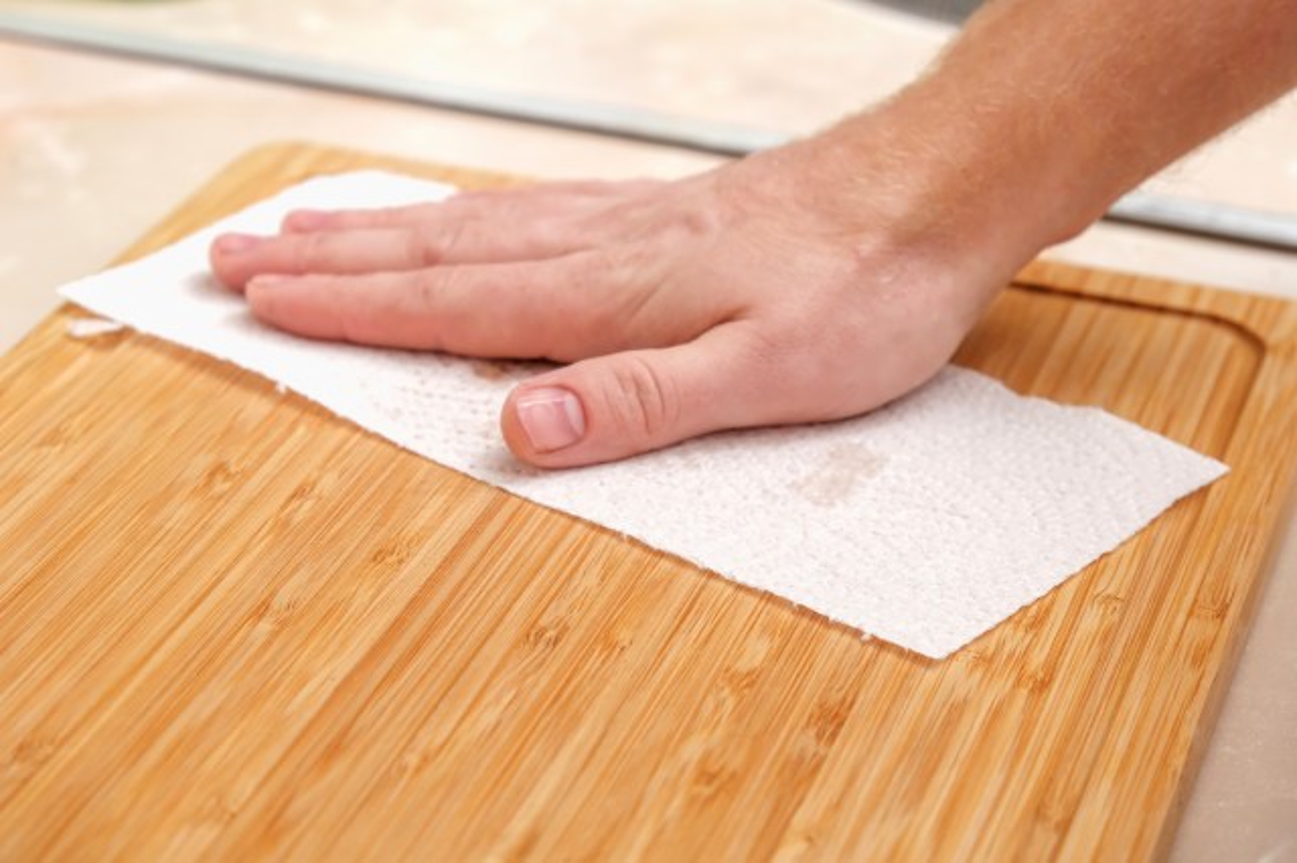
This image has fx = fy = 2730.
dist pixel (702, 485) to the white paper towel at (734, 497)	0.008 metres
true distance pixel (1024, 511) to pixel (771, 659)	0.075 metres
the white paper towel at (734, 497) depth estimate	0.599 metres
